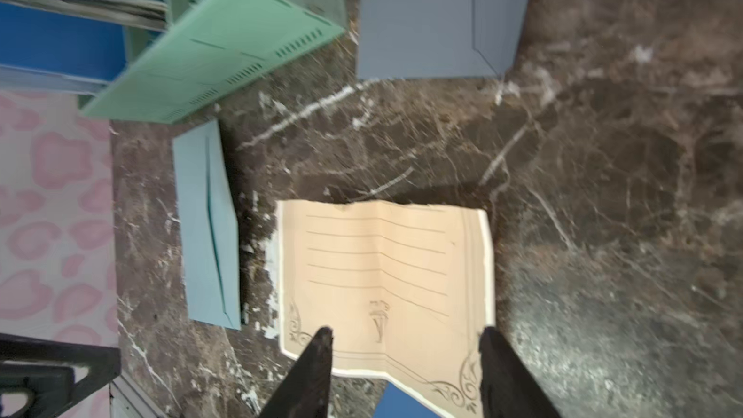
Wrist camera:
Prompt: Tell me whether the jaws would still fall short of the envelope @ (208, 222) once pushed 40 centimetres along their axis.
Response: no

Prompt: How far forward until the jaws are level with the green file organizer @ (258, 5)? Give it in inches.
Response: approximately 6.2 inches

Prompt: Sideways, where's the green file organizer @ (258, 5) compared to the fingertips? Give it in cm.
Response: 9.4 centimetres left

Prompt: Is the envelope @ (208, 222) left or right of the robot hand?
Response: left

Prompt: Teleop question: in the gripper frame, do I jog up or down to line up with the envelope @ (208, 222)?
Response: down

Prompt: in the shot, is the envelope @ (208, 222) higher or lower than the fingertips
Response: higher

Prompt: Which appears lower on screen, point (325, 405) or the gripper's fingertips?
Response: point (325, 405)

